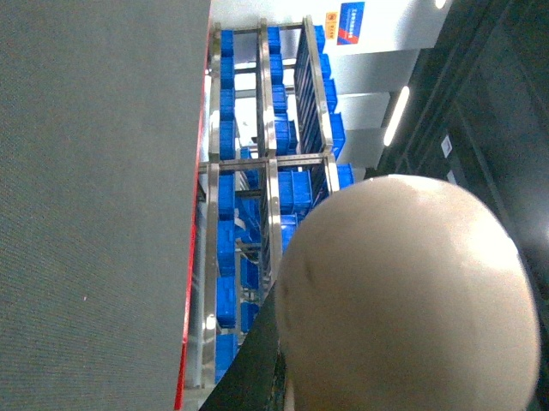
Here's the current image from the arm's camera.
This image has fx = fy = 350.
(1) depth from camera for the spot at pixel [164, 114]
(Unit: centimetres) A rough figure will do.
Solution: about 59 centimetres
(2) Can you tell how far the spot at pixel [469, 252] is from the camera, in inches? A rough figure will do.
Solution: about 3 inches
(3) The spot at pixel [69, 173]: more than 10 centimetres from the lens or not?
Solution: yes
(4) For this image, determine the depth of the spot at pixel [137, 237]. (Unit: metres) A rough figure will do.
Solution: about 0.43 metres
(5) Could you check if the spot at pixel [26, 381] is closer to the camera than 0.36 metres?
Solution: yes
